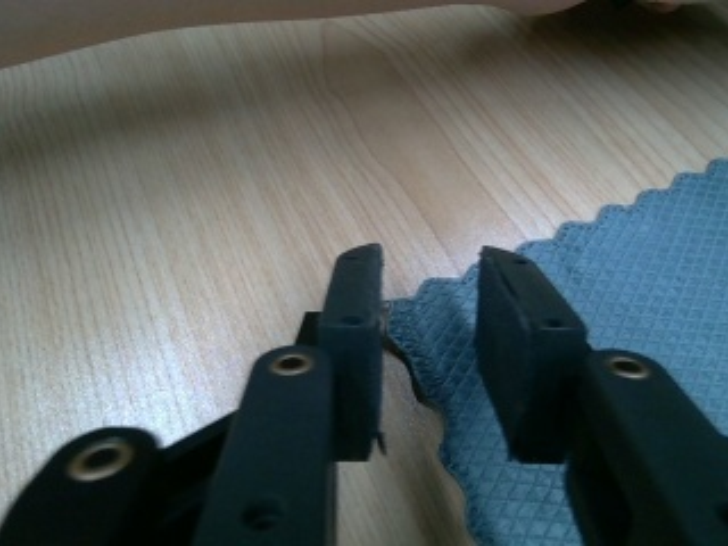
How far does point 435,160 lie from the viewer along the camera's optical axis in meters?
0.138

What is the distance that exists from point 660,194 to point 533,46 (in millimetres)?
68

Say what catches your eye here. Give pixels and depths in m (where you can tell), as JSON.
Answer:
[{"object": "forearm", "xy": [135, 12]}, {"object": "cloth", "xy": [708, 260], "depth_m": 0.121}]

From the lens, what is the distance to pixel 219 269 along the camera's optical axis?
12.0 cm

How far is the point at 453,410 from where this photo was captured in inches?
3.73

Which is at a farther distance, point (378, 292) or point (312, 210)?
point (312, 210)

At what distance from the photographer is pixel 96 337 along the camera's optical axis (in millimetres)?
112

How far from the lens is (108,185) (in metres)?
0.134

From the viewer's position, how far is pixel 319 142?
0.141m

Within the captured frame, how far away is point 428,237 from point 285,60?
3.13 inches

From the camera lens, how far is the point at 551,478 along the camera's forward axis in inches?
3.29

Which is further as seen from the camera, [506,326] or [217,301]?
[217,301]

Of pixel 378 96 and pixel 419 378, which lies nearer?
pixel 419 378

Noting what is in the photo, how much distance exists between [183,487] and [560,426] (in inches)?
2.12

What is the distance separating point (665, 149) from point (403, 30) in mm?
92

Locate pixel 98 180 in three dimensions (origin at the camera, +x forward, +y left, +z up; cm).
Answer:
(13.4, 7.0, 2.5)

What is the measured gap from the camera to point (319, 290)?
0.118 m

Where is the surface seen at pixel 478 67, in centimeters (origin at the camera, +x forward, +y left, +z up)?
(15.8, -3.7, 6.7)
